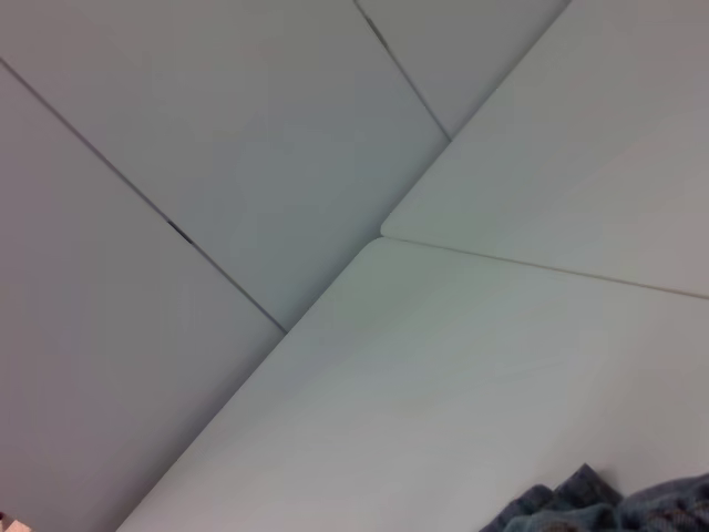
**How far does the camera sit from pixel column 33, row 226? Give it in metres.**
It's 0.753 metres away.

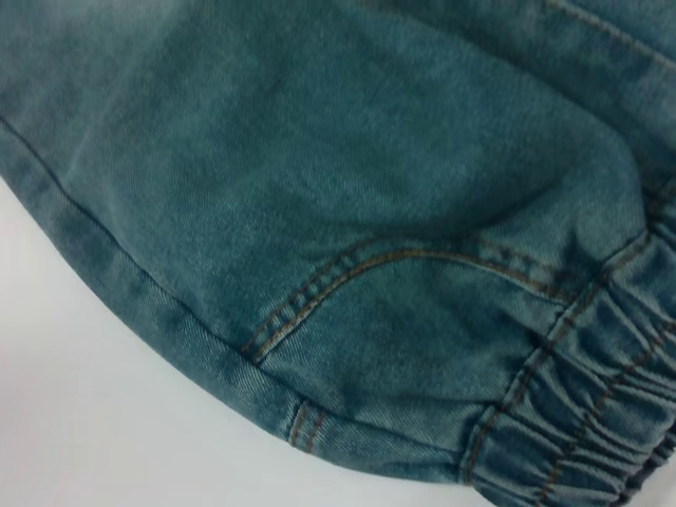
**How far does the camera sit from pixel column 7, row 266? Give it in metres.**
It's 0.273 metres away.

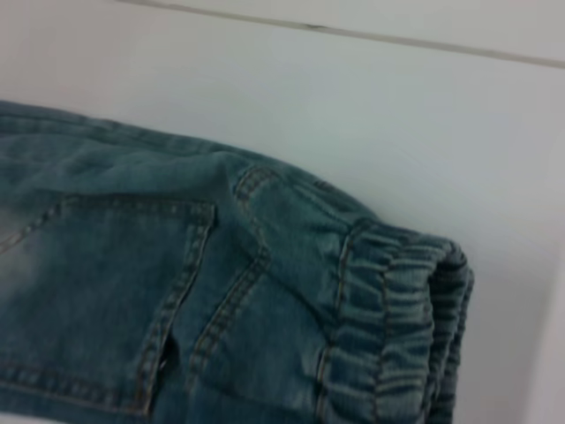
**How far does the camera sit from pixel column 290, row 72? Give it in metres.**
It's 0.356 metres away.

